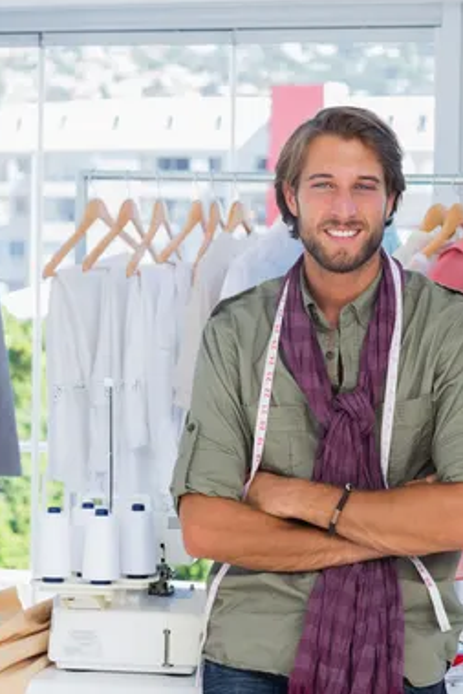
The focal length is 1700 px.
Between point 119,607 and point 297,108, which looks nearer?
point 119,607

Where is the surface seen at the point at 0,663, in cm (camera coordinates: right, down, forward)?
(-39, 54, 290)

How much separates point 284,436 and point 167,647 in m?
0.44

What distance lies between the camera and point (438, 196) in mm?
4823

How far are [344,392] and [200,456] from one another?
251 mm

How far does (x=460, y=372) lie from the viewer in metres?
2.65

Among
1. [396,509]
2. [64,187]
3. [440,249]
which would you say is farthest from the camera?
[64,187]

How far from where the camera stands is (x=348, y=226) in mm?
2671

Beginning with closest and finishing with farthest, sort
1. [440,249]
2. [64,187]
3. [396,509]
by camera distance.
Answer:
[396,509]
[440,249]
[64,187]

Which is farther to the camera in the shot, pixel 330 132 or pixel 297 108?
pixel 297 108

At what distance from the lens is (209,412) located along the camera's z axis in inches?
106

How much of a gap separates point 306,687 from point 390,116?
266cm

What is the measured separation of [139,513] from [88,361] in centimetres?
181

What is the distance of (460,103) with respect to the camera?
15.8ft

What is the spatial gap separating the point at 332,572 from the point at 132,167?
266 cm

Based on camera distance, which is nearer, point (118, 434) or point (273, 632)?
point (273, 632)

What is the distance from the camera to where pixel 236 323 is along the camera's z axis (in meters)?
2.76

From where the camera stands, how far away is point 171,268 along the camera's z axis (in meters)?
4.64

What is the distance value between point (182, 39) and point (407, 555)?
2.73m

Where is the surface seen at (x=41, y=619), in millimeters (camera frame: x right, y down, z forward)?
(-343, 492, 3059)

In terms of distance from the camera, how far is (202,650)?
270 centimetres

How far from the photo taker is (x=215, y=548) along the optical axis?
265 centimetres

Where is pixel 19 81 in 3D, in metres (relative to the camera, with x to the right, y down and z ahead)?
(-0.65, -0.81, 5.16)
